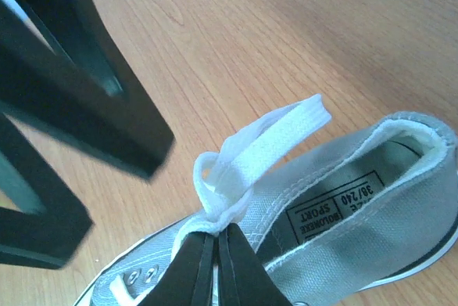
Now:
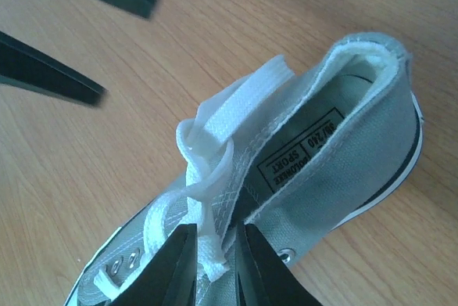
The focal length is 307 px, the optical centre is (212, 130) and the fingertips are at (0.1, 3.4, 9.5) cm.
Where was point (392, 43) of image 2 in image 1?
[444, 129]
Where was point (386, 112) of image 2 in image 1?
[427, 191]
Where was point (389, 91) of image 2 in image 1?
[433, 174]
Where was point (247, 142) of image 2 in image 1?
[281, 189]
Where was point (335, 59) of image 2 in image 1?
[383, 130]
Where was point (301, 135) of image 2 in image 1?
[335, 190]
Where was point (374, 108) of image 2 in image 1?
[415, 186]
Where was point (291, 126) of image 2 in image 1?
[327, 181]
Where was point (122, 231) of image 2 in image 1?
[144, 243]
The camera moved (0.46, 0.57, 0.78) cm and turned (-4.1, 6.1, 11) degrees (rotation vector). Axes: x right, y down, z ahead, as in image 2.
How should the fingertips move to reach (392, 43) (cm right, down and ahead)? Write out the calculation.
In image 1: (444, 129)
Lens distortion: small
Corrected for the turn = (444, 129) rotated by (4.1, -6.1, -11) degrees = (392, 69)
Shift in y = 69 - 43 = 26 px
Pixels from centre = 69 - 130 = -61 px
Depth = (focal length * move down - pixels from centre * move ahead) / shift = (307 * 0.57 - (-61) * 0.78) / 26 = (174.99 - (-47.58)) / 26 = 222.57 / 26 = 8.6 cm
Right of the camera = (x - centre x) * depth / focal length = (392 - 212) * 8.6 / 307 = 5.0 cm
Down from the camera = (y - centre y) * depth / focal length = (43 - 130) * 8.6 / 307 = -2.4 cm
From the fingertips = (right, down, depth) - fingertips = (5.0, -2.4, 8.6) - (0.1, 3.4, 9.5) = (4.9, -5.8, -0.9) cm
Between the fingers? no
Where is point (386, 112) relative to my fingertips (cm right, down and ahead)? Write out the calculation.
In image 1: (427, 191)
Lens distortion: small
Corrected for the turn = (427, 191) rotated by (4.1, -6.1, -11) degrees = (385, 129)
Shift in y = 129 - 112 = 17 px
Pixels from centre = 129 - 130 = -1 px
Depth = (focal length * move down - pixels from centre * move ahead) / shift = (307 * 0.57 - (-1) * 0.78) / 17 = (174.99 - (-0.78)) / 17 = 175.77 / 17 = 10.3 cm
Right of the camera = (x - centre x) * depth / focal length = (386 - 212) * 10.3 / 307 = 5.8 cm
Down from the camera = (y - centre y) * depth / focal length = (112 - 130) * 10.3 / 307 = -0.6 cm
From the fingertips = (right, down, depth) - fingertips = (5.8, -0.6, 10.3) - (0.1, 3.4, 9.5) = (5.7, -4.0, 0.8) cm
Between the fingers? no
